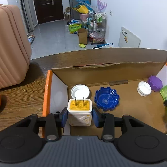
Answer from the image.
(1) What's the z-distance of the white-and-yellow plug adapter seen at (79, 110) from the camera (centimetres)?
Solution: I'd say 13.1 cm.
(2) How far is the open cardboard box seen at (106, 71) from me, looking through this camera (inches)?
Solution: The camera is 8.4 in from the open cardboard box seen at (106, 71).
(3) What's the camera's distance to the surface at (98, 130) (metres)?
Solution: That's 0.172 m.
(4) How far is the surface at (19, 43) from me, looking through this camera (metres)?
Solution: I'd say 0.193 m.
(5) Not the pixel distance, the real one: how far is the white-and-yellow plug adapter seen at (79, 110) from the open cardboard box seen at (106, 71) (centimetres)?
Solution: My estimate is 11.8 cm.
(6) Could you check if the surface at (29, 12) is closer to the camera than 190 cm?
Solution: No
